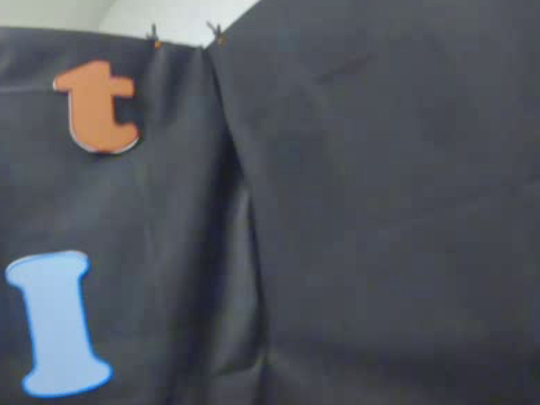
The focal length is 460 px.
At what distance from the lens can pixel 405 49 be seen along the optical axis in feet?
2.79

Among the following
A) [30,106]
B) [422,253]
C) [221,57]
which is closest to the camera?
[422,253]

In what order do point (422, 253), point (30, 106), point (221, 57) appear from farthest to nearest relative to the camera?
point (221, 57), point (30, 106), point (422, 253)

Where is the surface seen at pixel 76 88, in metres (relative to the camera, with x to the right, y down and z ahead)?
(-0.457, -0.346, 1.033)

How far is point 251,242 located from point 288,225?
0.367ft

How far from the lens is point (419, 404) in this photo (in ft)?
2.27

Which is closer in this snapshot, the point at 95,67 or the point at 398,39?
the point at 398,39

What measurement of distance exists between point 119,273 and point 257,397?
0.44 metres

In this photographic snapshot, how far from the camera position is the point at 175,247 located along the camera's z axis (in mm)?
951

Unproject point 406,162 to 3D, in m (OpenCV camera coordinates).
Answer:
(0.262, -0.092, 0.823)

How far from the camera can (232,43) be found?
1.27 meters

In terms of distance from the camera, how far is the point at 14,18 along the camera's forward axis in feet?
7.30

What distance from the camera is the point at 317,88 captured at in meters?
1.01

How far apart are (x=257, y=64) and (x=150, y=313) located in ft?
2.58

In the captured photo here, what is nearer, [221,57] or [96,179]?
[96,179]

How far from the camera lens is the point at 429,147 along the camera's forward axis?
793mm

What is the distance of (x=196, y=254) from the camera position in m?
0.96

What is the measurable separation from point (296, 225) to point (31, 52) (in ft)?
2.71

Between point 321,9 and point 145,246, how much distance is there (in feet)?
2.58

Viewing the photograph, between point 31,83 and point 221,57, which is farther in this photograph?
point 221,57

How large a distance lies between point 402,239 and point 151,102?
73.5 cm

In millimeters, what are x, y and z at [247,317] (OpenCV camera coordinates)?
(-44, 287, 969)

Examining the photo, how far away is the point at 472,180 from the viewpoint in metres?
0.72
